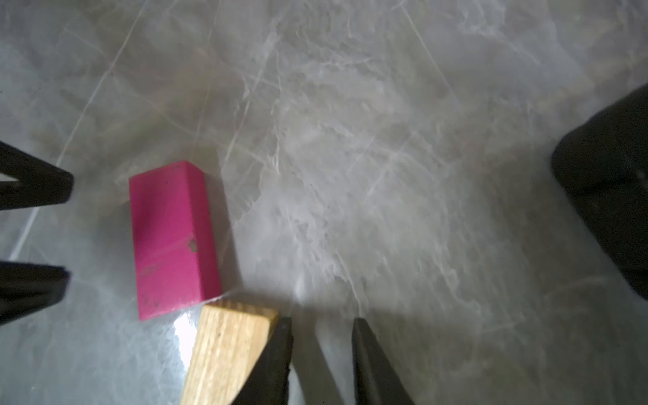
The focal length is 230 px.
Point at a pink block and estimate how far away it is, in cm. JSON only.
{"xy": [176, 270], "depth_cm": 9.5}
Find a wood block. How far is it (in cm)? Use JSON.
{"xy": [235, 326], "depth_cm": 8.9}
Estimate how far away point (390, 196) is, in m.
0.110
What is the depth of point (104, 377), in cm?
10.2
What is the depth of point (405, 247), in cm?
10.5
